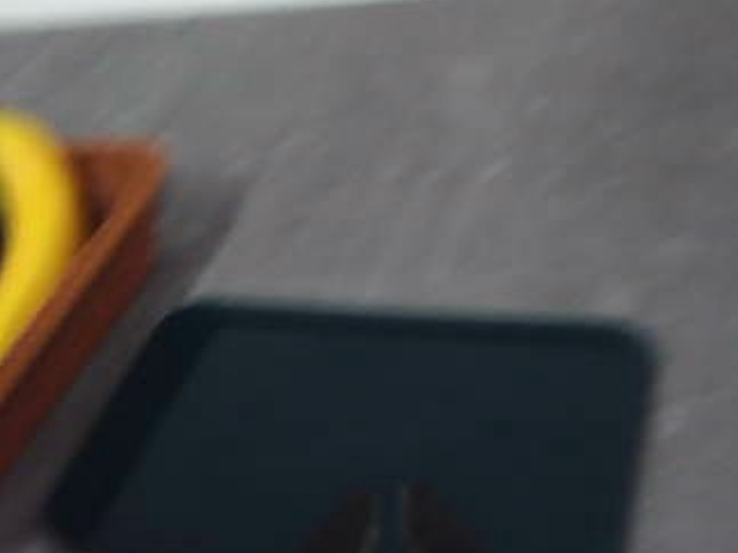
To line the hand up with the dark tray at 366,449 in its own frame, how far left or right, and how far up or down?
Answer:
left by 0.8 centimeters, down by 17.4 centimeters
